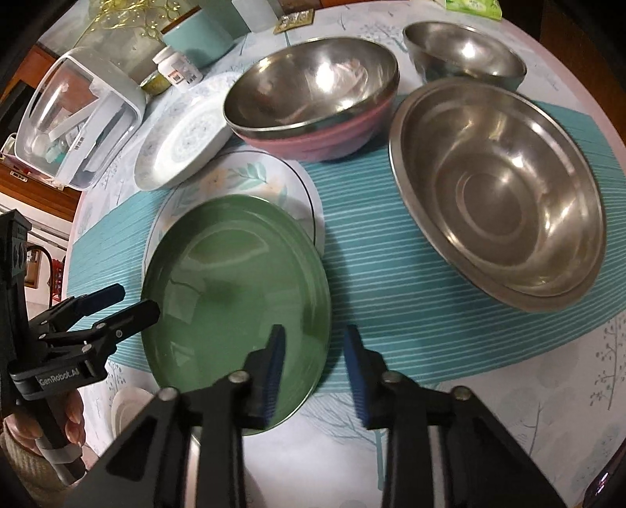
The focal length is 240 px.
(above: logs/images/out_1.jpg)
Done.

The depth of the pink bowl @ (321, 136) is four inches.
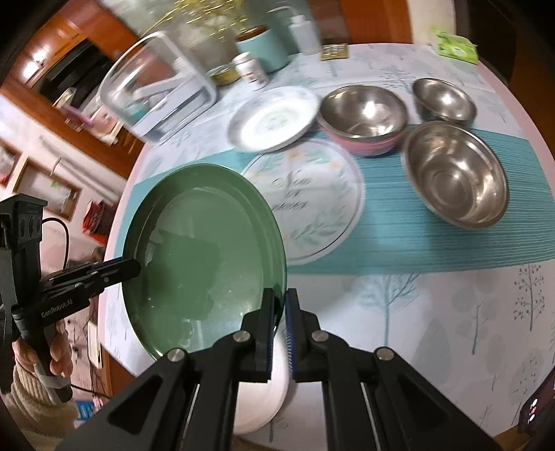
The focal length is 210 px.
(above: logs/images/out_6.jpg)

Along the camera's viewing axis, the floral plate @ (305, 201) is eleven inches out.
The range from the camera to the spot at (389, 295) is eight inches.
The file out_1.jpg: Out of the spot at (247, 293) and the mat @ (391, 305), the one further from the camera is the spot at (247, 293).
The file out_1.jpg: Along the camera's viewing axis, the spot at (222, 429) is two inches out.
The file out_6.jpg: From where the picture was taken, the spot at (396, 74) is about eleven inches away.
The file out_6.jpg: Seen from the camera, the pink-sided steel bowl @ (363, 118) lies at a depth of ten inches.
